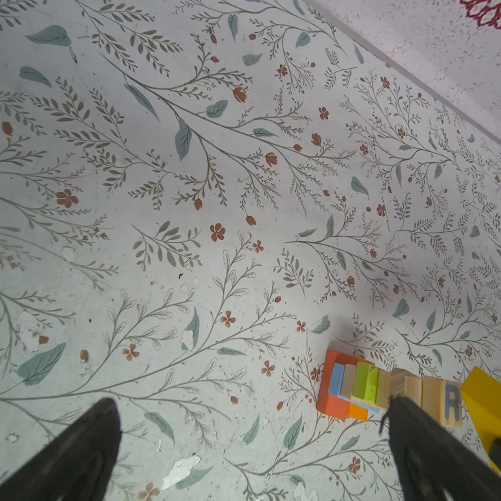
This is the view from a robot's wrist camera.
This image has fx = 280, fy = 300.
* **the green block at x=364, y=390 horizontal side vs hand:** right
* **the green block at x=364, y=390 depth value:** 25.8 centimetres
